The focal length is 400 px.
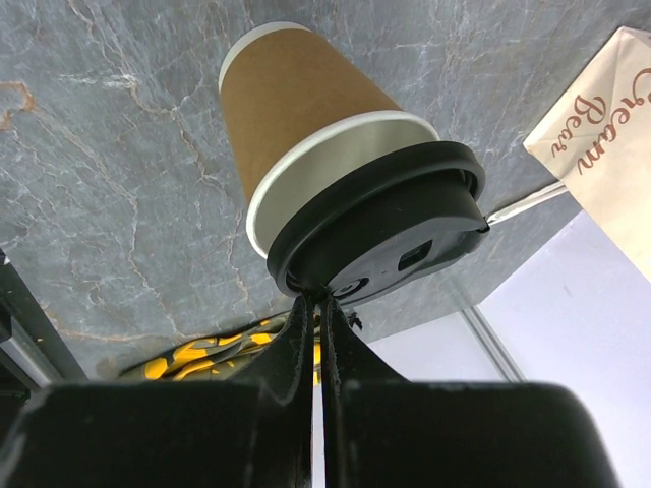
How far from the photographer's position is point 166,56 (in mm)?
179

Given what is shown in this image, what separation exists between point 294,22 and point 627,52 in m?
0.262

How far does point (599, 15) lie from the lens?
27.7 centimetres

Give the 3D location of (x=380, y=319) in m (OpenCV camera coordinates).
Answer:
(0.093, 0.122, 0.650)

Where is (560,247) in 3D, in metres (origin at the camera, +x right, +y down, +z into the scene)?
(0.407, 0.004, 0.677)

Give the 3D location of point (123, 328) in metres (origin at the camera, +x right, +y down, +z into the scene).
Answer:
(-0.177, 0.074, 0.351)

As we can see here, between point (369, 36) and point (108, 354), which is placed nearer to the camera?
point (369, 36)

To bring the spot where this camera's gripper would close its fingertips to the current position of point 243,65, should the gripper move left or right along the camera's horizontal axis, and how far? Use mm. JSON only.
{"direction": "left", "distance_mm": 34}

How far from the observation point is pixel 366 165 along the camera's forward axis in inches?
4.71

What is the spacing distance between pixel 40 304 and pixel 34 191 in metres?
0.112

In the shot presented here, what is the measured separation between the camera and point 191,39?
178mm

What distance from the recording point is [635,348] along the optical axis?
0.607 meters

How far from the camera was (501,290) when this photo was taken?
80.5cm

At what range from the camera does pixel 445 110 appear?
0.291m

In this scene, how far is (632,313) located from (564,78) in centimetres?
46.1

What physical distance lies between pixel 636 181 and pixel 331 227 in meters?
0.294

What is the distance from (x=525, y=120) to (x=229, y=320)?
34.5 centimetres

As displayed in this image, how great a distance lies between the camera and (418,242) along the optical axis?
136mm

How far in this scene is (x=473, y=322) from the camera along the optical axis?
2.818 feet

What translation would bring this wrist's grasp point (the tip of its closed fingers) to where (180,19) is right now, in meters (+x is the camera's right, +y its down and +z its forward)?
(-0.060, -0.118, 0.021)

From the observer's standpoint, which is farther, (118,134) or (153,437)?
(118,134)

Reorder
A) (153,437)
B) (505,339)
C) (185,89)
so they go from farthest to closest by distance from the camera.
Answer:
1. (505,339)
2. (185,89)
3. (153,437)

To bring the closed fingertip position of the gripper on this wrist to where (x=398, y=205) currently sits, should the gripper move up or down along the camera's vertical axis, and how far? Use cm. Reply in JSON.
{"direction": "up", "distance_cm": 3.3}

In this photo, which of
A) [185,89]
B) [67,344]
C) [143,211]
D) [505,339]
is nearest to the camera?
[185,89]

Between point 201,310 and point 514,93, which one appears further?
point 201,310

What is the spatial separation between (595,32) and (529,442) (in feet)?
1.180

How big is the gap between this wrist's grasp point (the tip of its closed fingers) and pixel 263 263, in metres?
0.216
